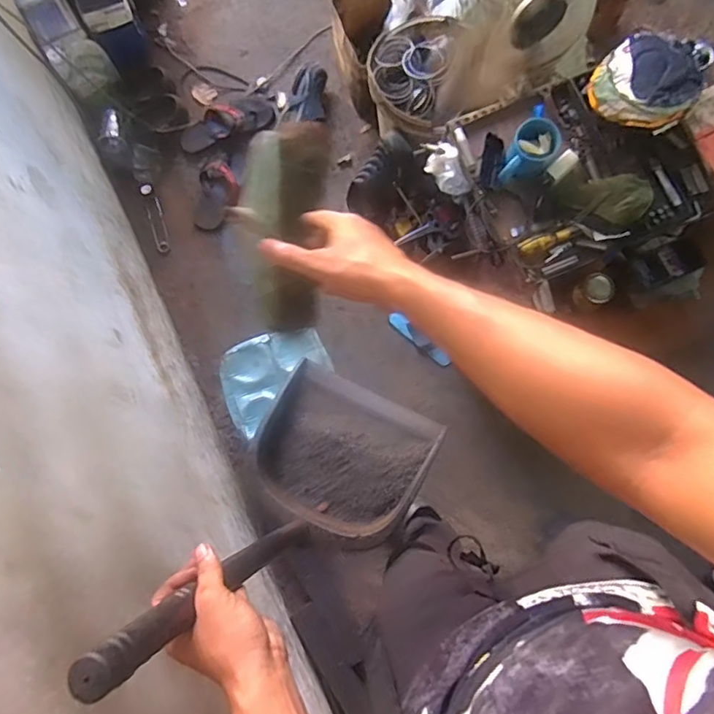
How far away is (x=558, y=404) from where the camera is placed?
37.3cm

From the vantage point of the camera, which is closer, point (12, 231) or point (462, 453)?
point (12, 231)

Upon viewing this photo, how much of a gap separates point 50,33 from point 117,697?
145.8 cm

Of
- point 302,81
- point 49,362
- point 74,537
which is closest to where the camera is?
point 74,537

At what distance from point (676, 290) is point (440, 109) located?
64.6 cm

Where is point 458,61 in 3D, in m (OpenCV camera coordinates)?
(0.215, -0.622, 1.126)

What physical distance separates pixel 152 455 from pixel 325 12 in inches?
50.63

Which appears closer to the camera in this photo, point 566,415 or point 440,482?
point 566,415

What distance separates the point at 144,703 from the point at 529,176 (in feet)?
3.319

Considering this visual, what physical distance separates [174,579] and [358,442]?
445 millimetres

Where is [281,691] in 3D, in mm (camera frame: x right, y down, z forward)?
(-57, 256, 439)

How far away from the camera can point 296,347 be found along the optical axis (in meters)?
1.225

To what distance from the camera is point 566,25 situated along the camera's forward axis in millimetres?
1167

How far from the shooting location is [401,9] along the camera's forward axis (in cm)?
133.9

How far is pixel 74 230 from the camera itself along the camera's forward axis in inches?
41.48

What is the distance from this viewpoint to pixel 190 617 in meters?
0.449

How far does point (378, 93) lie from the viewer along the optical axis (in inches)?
46.10

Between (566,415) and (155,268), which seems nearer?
(566,415)

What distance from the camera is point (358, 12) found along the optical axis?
1342 mm

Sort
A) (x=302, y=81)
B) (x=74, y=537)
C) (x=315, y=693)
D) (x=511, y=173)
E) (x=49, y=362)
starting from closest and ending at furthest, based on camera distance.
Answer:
(x=74, y=537)
(x=49, y=362)
(x=511, y=173)
(x=315, y=693)
(x=302, y=81)

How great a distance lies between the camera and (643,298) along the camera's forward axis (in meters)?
1.215

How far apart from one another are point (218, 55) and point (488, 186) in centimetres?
93.9

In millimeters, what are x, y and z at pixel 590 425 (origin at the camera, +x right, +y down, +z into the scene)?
(153, 44, 361)
